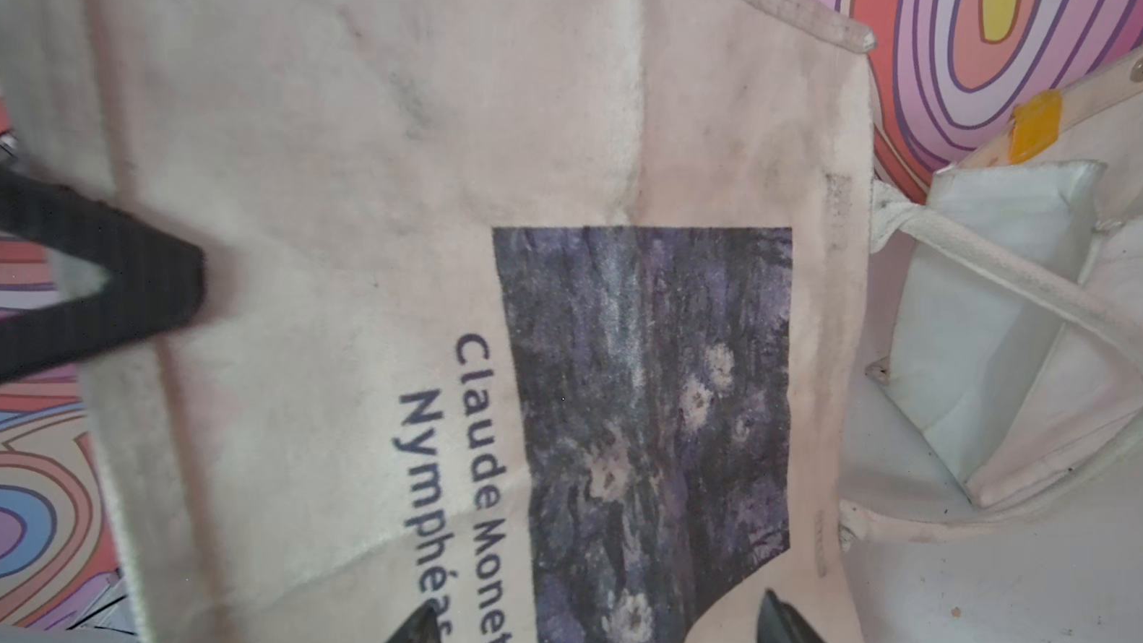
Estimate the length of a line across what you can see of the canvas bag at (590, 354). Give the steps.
Physical size ≈ 28.4 cm
Opposite edges: (110, 354), (852, 354)
Size in the image = 852 - 110 = 742 px
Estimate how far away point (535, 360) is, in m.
0.161
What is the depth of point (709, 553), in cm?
21.9
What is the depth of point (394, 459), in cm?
14.1
